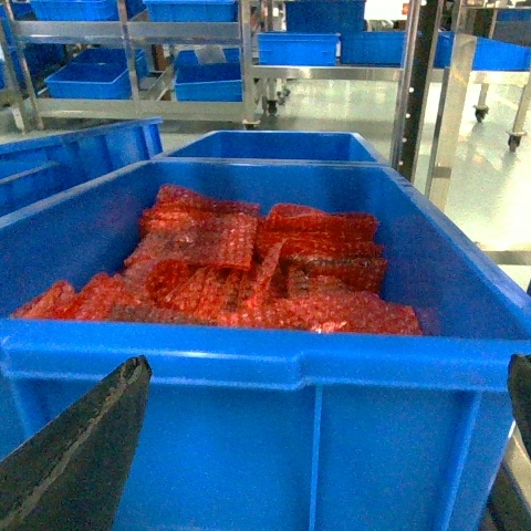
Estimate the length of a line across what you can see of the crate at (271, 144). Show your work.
Real span ≈ 34.8 cm
Opposite edges: (192, 142), (373, 148)
Apparent span = √((373 - 192)² + (148 - 142)²) = 181 px
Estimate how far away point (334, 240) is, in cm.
53.0
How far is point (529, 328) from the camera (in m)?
0.203
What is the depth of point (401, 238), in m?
0.451
